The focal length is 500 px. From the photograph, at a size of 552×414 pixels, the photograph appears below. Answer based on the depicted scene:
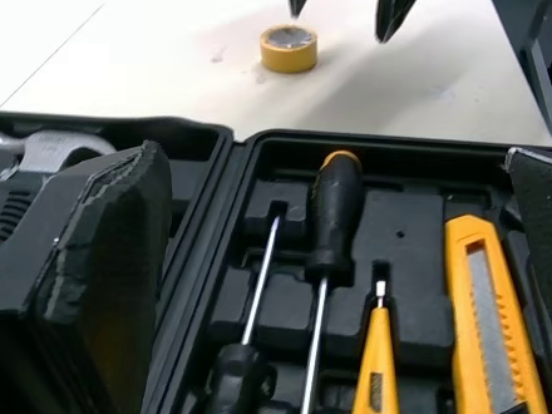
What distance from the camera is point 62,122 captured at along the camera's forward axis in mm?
291

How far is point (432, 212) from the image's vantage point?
236 millimetres

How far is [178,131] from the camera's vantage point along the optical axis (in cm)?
27.6

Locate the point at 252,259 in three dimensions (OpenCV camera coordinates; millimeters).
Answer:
(-11, 24, 233)

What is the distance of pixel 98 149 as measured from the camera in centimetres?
27.6

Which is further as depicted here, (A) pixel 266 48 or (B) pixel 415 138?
(A) pixel 266 48

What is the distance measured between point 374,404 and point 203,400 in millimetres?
61

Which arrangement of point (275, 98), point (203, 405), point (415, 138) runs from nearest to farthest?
point (203, 405) → point (415, 138) → point (275, 98)

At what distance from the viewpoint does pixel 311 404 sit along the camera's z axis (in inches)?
7.04

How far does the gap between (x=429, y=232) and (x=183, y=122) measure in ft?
0.474

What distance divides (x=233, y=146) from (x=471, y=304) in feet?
0.476

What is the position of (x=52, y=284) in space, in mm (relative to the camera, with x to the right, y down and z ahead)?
(-26, 9, 59)

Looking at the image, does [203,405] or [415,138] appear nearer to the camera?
[203,405]

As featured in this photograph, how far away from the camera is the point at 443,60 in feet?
1.236

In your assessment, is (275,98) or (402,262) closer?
(402,262)

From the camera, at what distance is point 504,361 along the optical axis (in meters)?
0.176

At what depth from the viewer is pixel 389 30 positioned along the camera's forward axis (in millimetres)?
320

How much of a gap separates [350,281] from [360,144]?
80mm

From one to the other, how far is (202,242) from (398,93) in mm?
199

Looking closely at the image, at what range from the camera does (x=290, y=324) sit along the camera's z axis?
19.4 centimetres

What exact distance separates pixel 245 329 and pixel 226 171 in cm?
9.0

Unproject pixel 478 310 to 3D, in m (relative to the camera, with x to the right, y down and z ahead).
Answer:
(0.082, 0.042, 0.193)

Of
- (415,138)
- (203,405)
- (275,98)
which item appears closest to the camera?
(203,405)
